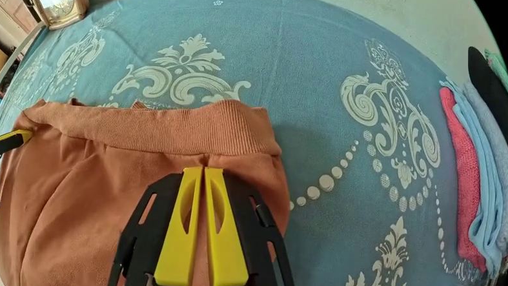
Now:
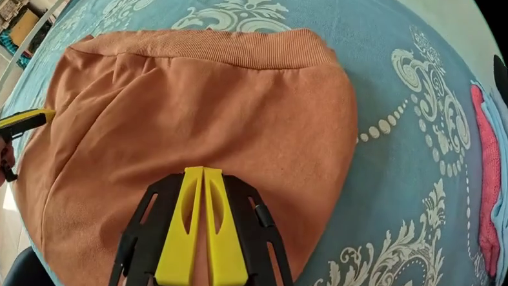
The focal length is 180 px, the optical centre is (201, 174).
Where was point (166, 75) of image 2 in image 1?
[103, 162]
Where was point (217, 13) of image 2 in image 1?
[153, 71]
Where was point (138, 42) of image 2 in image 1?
[76, 124]
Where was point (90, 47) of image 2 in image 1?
[39, 117]
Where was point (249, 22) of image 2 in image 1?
[183, 81]
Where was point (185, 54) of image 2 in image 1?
[116, 143]
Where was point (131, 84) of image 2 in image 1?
[74, 173]
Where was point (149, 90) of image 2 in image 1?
[90, 179]
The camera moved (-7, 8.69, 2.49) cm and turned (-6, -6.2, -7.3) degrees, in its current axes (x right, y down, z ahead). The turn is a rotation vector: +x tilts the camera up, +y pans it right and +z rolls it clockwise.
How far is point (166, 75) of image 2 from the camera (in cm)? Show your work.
In image 1: (103, 162)
Lens distortion: too large to triangulate
Depth by eye: about 25.4 cm
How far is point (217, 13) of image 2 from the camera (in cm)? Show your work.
In image 1: (153, 71)
Lens distortion: too large to triangulate
Depth by eye: about 29.4 cm
